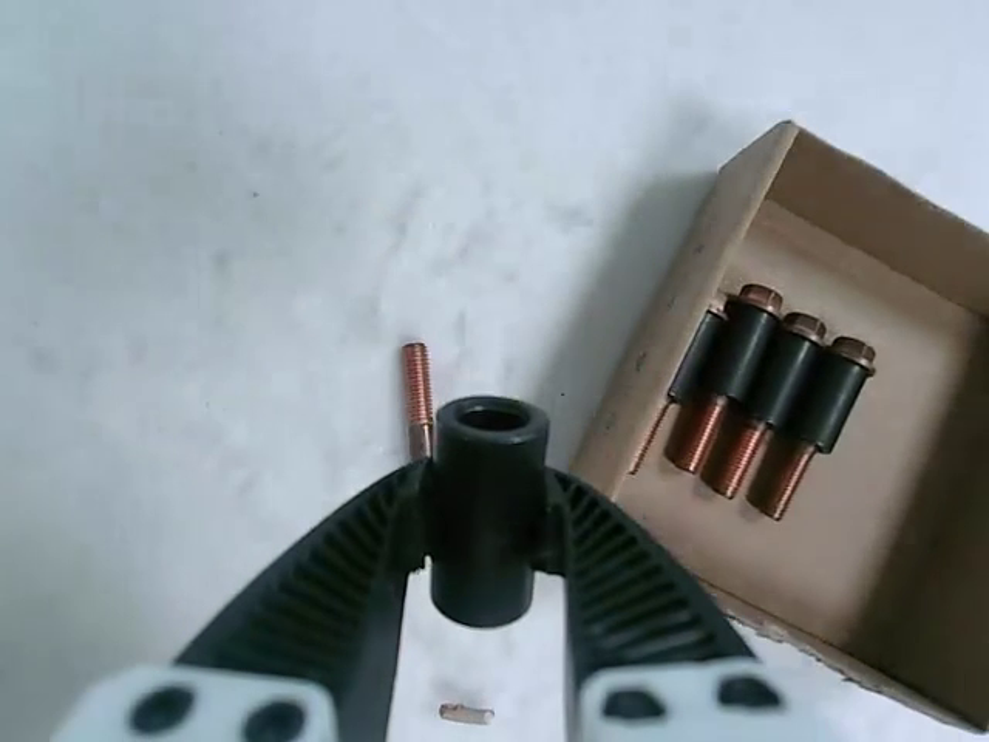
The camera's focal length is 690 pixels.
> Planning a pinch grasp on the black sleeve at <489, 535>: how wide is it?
around 21 mm
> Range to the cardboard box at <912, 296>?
around 281 mm
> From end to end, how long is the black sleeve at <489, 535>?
around 42 mm
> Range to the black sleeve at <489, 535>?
around 121 mm
